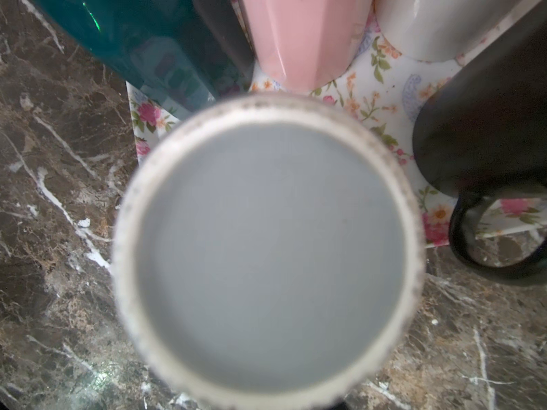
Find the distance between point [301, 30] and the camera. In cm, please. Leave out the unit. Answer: 11.6
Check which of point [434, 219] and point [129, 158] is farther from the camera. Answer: point [129, 158]
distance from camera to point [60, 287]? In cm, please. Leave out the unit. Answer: 21.3
